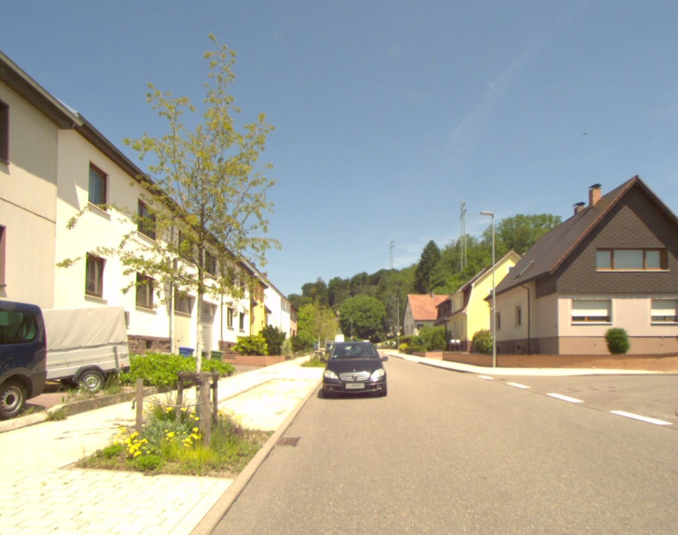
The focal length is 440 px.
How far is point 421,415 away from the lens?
9.19 metres

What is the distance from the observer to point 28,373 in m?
7.17

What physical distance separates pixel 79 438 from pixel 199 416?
2781mm

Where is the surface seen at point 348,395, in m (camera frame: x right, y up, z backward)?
(0.29, -3.39, -11.18)

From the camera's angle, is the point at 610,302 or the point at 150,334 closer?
the point at 150,334

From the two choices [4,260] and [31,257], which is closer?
[4,260]

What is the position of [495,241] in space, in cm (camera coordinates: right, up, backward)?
(827, 125, -2312)

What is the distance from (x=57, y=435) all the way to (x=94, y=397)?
2091 mm

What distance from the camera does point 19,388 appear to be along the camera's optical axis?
7083 millimetres

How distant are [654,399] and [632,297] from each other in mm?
14598

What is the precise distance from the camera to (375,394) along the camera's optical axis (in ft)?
39.0

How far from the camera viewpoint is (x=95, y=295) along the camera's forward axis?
1399 cm

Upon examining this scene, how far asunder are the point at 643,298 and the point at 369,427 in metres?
21.9

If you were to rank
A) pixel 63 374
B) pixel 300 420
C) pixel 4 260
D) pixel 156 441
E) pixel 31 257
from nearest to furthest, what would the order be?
pixel 156 441 → pixel 300 420 → pixel 63 374 → pixel 4 260 → pixel 31 257

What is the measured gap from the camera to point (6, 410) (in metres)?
6.82

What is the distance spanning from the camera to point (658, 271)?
2337 centimetres

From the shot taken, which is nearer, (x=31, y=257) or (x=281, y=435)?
(x=281, y=435)

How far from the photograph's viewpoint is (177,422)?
5.93 metres

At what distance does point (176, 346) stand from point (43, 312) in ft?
31.9

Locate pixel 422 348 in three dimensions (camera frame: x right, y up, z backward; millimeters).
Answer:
(10054, -9646, -50149)

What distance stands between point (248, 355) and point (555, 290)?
18.9 meters

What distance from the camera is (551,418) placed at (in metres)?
8.56

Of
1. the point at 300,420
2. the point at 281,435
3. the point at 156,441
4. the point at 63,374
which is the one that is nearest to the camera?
the point at 156,441
